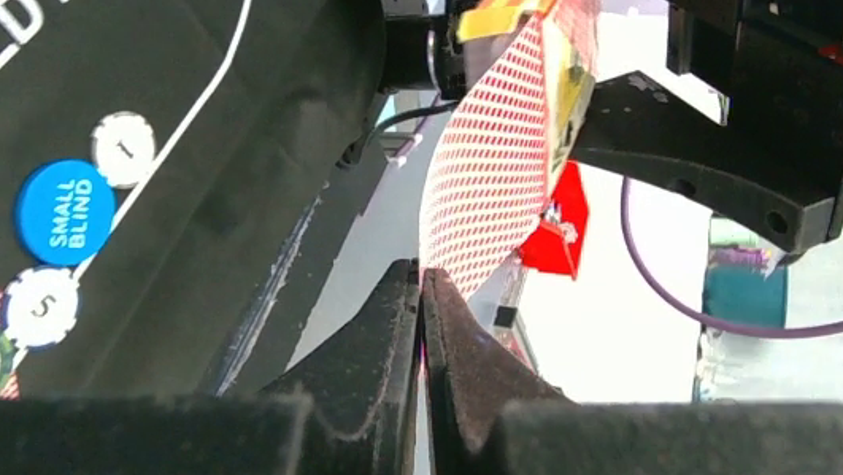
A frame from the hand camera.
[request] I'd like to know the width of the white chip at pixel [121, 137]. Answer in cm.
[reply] Around 3.5 centimeters, I'd say.
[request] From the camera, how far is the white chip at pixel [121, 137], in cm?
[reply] It's about 35.2 centimeters away.
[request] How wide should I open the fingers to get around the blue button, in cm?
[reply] 4.7 centimeters
